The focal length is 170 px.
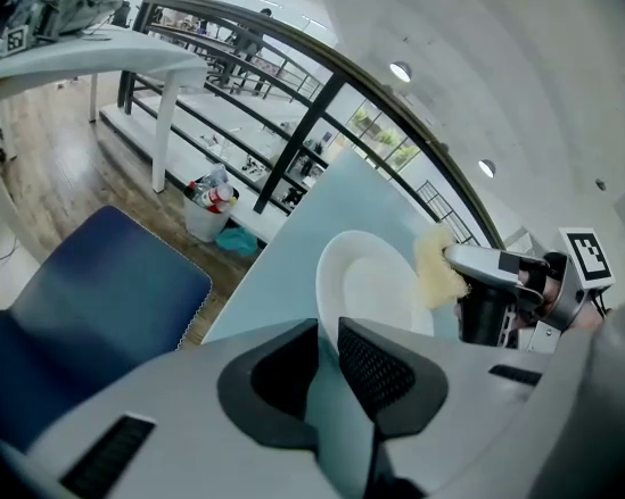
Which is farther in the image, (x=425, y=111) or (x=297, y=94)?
(x=425, y=111)

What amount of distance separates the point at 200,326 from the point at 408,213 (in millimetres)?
976

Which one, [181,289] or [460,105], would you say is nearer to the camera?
[181,289]

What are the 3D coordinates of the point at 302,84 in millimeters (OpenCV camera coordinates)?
(-347, -4072, 3214)

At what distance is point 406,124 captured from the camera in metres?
0.52

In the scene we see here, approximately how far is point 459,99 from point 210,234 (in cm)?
592.6

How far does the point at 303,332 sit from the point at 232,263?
3.143 ft

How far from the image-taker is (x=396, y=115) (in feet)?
1.68

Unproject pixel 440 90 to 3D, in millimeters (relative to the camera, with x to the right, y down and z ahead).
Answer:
(3376, -4289, 2788)

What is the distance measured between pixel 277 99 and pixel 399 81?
4.08 metres

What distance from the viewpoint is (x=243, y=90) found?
2560 millimetres

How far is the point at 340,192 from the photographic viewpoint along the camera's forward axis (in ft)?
0.91

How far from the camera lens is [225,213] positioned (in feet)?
2.56

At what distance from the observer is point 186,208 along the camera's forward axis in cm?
72.8

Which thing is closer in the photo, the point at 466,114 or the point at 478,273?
the point at 478,273

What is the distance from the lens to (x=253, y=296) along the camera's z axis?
111 mm

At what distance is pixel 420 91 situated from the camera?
334.3 centimetres

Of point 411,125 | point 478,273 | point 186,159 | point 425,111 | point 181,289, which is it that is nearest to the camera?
point 478,273

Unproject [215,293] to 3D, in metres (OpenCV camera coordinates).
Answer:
(-0.489, 0.228, 0.817)

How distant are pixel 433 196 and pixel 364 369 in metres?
6.12

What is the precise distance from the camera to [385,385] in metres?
0.07

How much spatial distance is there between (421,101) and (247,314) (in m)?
6.78

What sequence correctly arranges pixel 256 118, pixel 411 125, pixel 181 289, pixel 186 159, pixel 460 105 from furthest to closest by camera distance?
1. pixel 460 105
2. pixel 186 159
3. pixel 256 118
4. pixel 411 125
5. pixel 181 289
